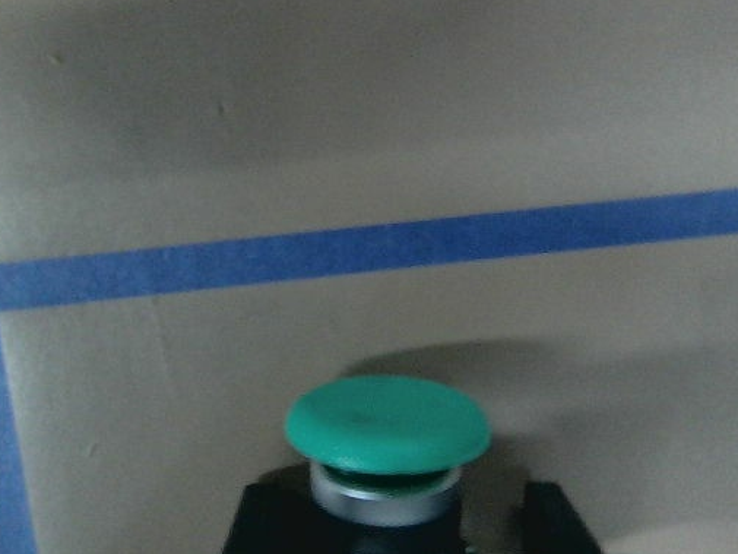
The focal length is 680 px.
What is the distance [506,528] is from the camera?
15.5 cm

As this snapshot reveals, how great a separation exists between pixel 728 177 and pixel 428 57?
0.236 feet

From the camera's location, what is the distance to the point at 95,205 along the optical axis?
0.460 ft

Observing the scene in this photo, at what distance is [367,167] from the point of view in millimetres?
144

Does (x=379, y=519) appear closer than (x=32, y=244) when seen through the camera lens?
Yes

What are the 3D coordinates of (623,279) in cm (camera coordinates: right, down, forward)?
(5.6, 0.1, 15.1)

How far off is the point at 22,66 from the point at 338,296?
0.263ft

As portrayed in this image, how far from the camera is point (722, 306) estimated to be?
154 mm

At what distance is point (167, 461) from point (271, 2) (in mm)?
100

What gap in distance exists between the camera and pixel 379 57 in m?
0.142

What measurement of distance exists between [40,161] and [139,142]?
21 millimetres

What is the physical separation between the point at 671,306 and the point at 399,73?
80 mm

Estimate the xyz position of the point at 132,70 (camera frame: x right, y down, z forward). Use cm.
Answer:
(-4.9, -4.3, 13.8)

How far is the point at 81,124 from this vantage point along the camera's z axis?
0.138 m

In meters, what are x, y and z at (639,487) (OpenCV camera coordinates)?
(0.062, 0.048, 0.157)

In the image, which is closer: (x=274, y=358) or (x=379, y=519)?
(x=379, y=519)

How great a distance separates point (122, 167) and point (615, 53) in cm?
10.8

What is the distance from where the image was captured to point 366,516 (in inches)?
4.59

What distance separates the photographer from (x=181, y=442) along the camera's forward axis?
0.147 m

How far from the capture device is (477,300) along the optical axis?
0.149 m
